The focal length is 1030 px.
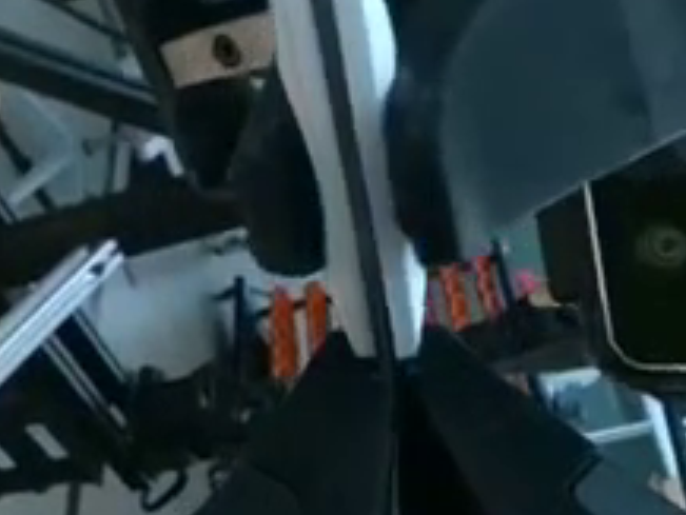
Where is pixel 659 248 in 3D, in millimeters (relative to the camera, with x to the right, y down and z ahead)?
(55, -2, 182)

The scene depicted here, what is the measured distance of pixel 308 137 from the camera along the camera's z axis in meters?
0.088

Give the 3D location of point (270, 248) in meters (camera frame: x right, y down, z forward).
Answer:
(-0.007, -0.001, 0.093)

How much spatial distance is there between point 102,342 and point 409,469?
733mm

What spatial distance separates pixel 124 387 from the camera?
81.3 cm

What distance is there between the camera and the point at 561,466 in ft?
0.244

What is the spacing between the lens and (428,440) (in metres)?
0.083

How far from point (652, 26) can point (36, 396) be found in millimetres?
675

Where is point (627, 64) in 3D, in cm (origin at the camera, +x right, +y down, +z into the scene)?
(3.0, -2.0, 10.8)

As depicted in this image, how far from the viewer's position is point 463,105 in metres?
0.091

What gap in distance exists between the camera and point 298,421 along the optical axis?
8.1 cm

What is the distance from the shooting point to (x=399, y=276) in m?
0.094

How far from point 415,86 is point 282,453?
3.4 cm

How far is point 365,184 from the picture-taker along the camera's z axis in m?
0.090

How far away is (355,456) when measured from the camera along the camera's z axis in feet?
0.248
